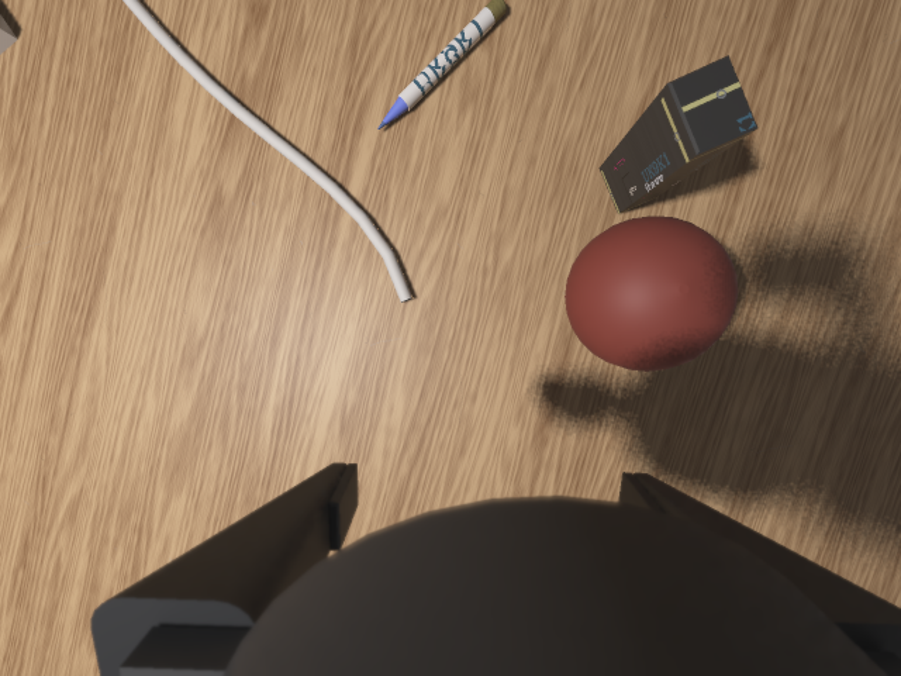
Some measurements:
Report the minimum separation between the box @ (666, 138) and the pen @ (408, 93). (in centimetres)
9
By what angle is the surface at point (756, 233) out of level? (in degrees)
0
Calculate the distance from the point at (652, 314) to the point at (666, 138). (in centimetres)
6
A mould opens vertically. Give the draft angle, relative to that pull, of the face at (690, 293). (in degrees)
83
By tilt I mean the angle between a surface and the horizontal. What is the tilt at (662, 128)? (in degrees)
90
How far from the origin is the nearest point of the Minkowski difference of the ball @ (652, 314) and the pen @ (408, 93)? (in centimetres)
12
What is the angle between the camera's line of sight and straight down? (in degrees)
5
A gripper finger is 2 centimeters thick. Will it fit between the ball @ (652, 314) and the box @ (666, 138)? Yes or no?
no
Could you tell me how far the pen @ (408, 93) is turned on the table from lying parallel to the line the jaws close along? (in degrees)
45
